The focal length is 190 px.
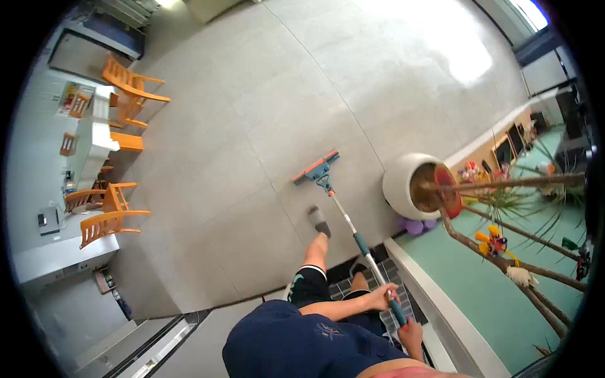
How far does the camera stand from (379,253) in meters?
2.215

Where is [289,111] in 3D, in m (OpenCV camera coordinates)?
(-0.100, -0.636, 1.370)

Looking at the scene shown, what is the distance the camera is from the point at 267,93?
1.370m

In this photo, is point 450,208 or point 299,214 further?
point 299,214

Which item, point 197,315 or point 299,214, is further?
point 197,315

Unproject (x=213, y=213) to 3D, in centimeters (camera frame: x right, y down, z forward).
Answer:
(-80.9, 16.4, 161.9)

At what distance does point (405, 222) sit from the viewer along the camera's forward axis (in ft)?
3.787

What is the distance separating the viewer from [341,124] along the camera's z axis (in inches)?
52.38

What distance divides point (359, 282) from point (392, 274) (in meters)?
0.465

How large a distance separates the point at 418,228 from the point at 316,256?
741 millimetres

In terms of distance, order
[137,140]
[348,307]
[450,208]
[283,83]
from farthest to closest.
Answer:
1. [137,140]
2. [283,83]
3. [450,208]
4. [348,307]

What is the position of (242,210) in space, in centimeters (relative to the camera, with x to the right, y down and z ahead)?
(-50.4, 12.7, 157.0)

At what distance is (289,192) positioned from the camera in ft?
4.836

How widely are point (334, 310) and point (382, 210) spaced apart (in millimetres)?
979

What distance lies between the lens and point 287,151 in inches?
56.17

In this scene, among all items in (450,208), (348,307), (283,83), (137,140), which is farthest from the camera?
(137,140)

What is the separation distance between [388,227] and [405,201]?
383mm

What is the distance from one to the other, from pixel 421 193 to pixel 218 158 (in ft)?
4.980

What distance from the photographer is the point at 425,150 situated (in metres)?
1.191

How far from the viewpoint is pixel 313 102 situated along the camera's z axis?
133.8 centimetres

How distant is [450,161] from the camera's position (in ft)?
3.631

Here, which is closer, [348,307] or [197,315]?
[348,307]

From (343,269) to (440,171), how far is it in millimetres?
1035
